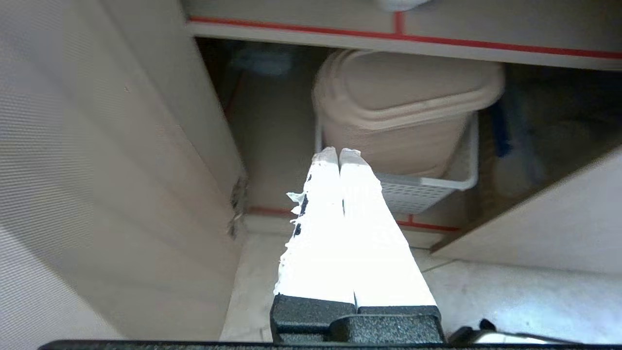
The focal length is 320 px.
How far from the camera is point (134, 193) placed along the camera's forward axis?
0.890 feet

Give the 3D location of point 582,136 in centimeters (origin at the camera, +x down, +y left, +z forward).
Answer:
(-7.3, -46.1, 53.3)

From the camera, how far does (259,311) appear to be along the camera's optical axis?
67.3 centimetres

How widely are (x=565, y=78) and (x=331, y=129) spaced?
452 mm

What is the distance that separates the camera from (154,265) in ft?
1.037

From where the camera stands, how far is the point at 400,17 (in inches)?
13.35

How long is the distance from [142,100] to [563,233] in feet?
1.870

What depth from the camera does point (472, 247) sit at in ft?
1.928

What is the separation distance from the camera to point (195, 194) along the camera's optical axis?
0.400m

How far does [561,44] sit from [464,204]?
1.353 ft

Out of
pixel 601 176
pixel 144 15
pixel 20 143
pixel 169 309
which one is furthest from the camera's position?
pixel 169 309

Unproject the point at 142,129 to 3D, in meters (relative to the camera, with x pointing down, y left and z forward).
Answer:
(-0.044, 0.148, 0.272)

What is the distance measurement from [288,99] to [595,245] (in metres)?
0.683

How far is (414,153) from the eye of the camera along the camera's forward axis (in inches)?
20.19

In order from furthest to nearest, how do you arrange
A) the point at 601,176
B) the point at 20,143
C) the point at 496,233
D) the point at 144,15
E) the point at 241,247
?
the point at 241,247, the point at 496,233, the point at 601,176, the point at 144,15, the point at 20,143

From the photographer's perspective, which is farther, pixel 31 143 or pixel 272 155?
pixel 272 155

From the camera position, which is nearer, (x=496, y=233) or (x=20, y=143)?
(x=20, y=143)

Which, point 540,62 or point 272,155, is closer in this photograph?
point 540,62

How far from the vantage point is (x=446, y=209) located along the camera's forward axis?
0.685 metres

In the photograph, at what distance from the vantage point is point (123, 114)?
24.7 cm

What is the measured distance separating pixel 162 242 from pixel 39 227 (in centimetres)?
14.8

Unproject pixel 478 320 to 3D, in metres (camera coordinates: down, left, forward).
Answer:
(0.305, -0.359, 0.674)

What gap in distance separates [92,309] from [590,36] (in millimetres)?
534
